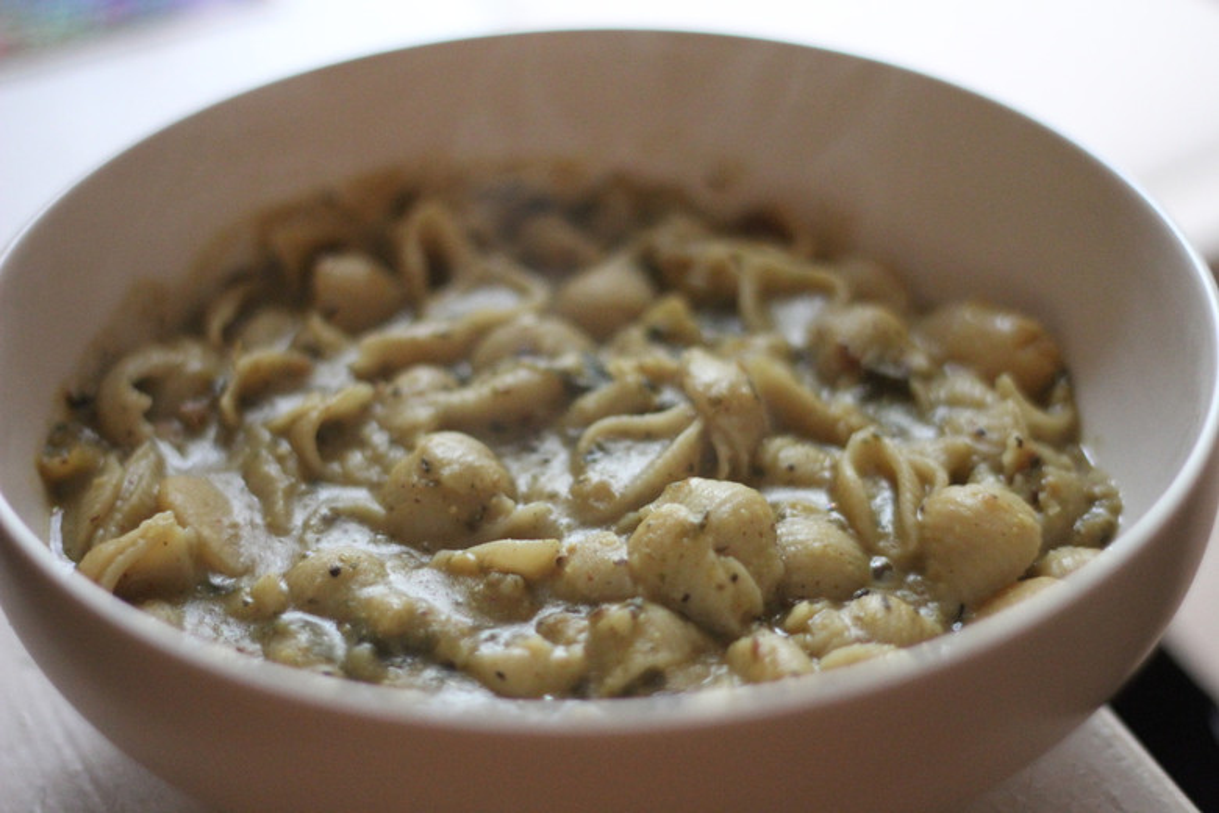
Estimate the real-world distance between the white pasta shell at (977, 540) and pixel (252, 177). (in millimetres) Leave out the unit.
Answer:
136
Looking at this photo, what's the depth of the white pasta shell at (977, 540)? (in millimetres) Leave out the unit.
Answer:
257
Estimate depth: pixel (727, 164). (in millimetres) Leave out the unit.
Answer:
341
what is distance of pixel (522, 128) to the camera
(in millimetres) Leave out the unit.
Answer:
341
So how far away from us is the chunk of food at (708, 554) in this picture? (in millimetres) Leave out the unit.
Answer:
249
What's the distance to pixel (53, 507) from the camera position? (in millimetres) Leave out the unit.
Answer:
272
